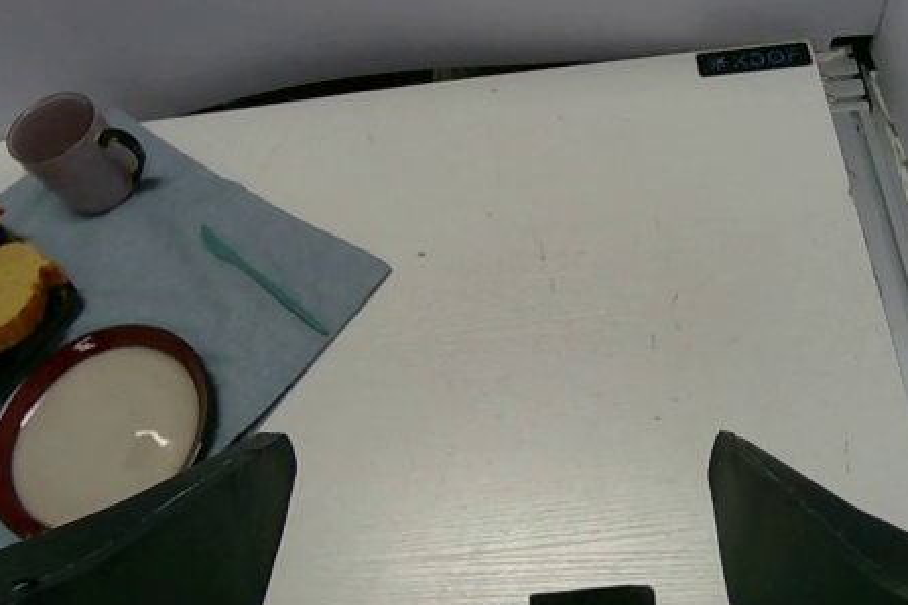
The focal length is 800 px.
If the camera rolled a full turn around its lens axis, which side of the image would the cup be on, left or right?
left
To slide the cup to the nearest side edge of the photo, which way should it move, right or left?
left
